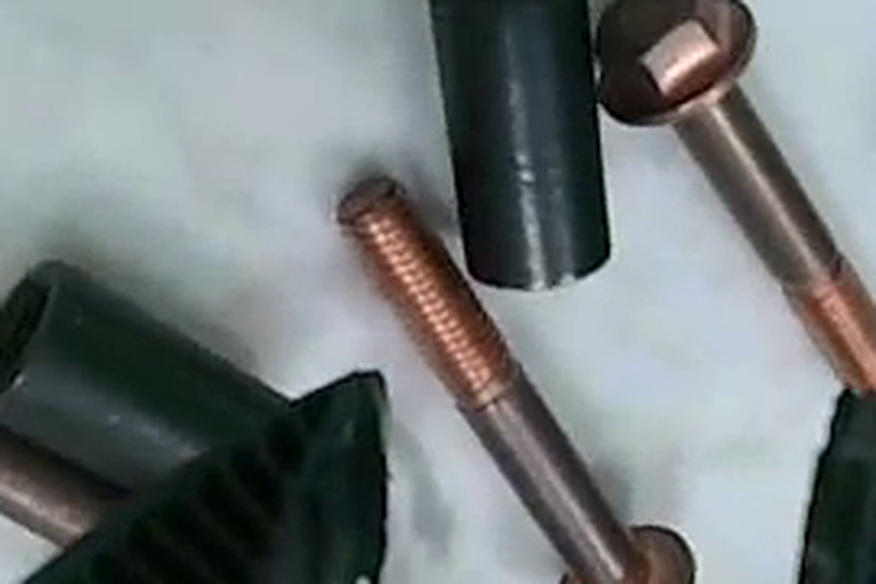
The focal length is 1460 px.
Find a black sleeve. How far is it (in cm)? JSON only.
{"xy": [517, 128], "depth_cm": 15.6}
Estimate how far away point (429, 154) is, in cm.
16.9
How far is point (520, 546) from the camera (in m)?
0.190
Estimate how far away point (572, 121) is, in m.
0.158
